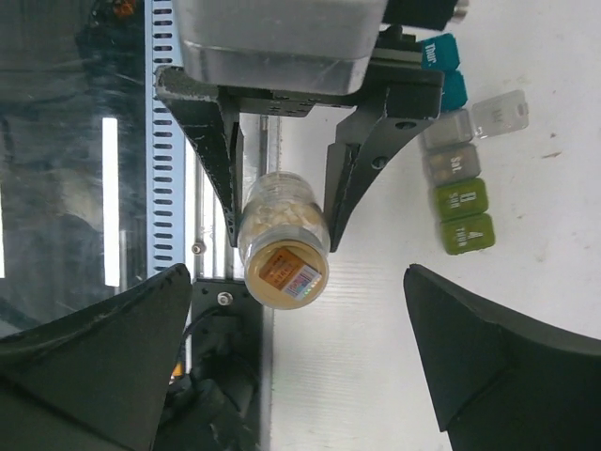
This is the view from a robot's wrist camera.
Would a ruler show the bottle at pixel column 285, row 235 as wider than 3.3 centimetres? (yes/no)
Yes.
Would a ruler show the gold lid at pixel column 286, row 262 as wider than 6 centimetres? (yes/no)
No.
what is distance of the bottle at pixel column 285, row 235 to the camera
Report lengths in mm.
168 millimetres.
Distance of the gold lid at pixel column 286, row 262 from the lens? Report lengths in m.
0.168 metres.
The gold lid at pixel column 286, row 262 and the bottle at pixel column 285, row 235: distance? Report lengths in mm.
13 millimetres.
